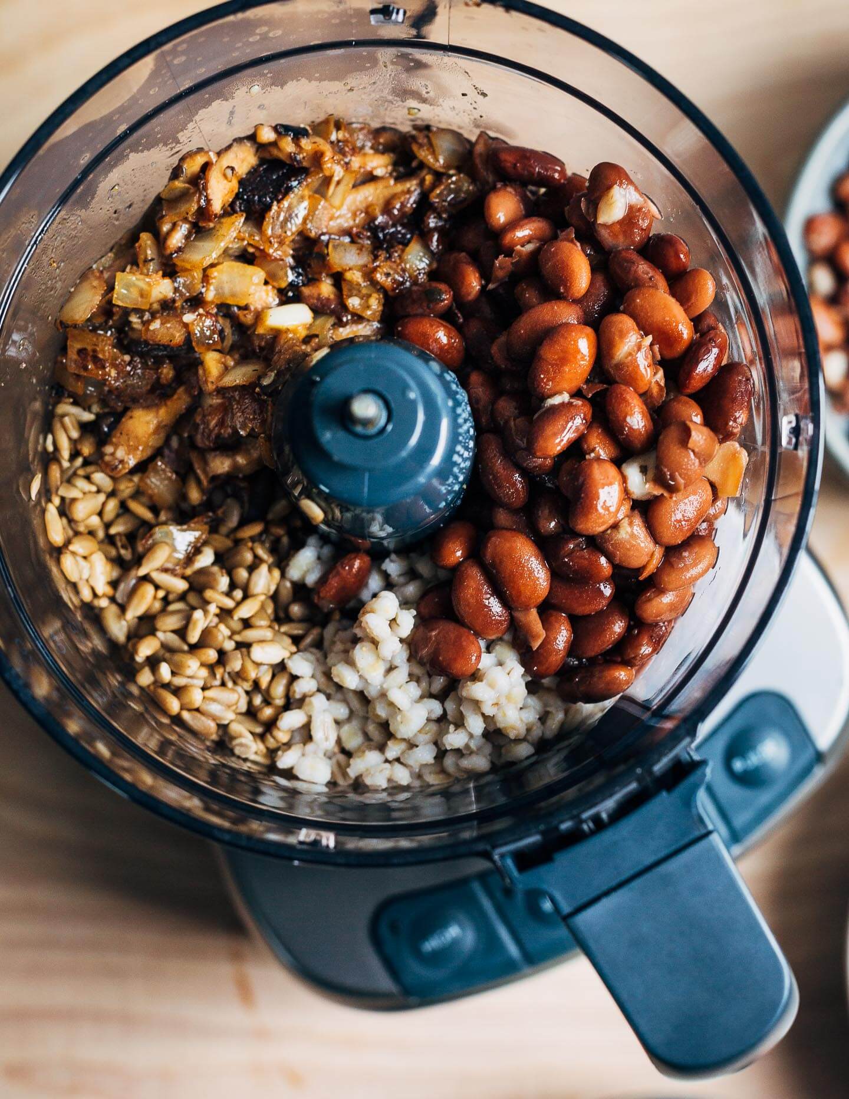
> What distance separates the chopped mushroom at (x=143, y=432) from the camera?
Looks like 27.1 centimeters.
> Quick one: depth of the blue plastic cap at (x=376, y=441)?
The camera is 24.4 centimeters from the blue plastic cap at (x=376, y=441).
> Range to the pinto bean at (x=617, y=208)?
Approximately 25.4 centimeters.
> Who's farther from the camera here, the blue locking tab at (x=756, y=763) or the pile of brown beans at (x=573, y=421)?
The blue locking tab, it's more distant.
